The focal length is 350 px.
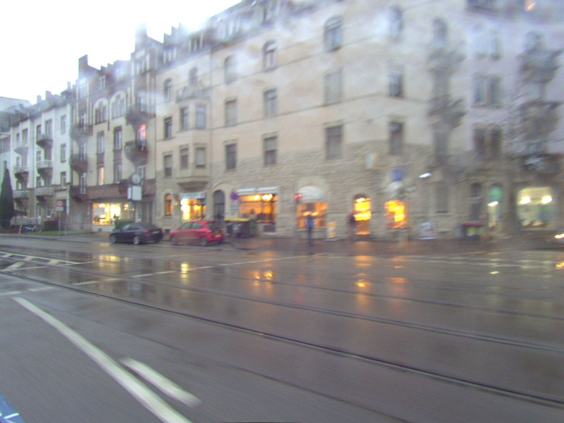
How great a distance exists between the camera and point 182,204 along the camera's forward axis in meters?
30.6

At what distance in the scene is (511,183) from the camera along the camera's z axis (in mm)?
24887

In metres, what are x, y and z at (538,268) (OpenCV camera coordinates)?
(7.32, 1.60, 10.52)

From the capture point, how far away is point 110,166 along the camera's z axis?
36959mm

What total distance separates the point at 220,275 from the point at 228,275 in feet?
5.31

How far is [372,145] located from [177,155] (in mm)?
16355

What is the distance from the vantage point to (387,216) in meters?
21.4

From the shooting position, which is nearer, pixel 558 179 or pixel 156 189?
pixel 558 179

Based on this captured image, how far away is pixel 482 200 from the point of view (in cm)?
2440

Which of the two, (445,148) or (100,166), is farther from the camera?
(100,166)

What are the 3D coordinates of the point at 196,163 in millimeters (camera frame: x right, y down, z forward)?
(-7040, -3850, 28435)

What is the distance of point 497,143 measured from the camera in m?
25.0

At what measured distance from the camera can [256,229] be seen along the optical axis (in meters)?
25.8

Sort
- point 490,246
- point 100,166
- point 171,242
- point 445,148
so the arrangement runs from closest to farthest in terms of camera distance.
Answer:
1. point 490,246
2. point 171,242
3. point 445,148
4. point 100,166

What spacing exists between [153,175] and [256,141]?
484 inches

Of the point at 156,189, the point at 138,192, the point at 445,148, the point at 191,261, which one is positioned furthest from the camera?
the point at 156,189

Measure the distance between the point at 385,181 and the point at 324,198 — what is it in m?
3.81

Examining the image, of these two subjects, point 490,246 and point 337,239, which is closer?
point 490,246

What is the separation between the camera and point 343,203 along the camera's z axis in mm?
22213

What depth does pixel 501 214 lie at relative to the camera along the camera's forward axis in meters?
24.8

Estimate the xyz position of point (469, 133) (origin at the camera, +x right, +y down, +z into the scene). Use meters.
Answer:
(12.34, -5.02, 24.05)

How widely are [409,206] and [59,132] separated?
144 feet

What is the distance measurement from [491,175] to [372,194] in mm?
9223
